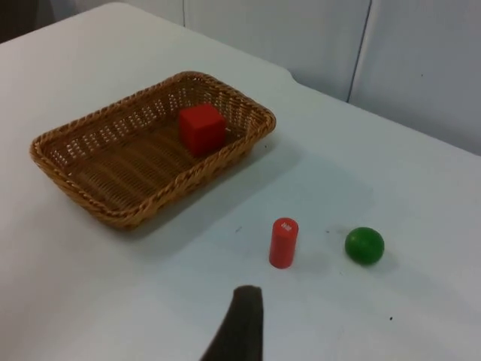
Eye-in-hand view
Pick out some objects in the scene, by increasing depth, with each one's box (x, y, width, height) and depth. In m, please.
1. red cylinder: [269, 218, 29, 50]; 0.504 m
2. green ball: [345, 227, 39, 38]; 0.530 m
3. red cube: [178, 104, 48, 52]; 0.633 m
4. brown wicker basket: [30, 71, 246, 158]; 0.656 m

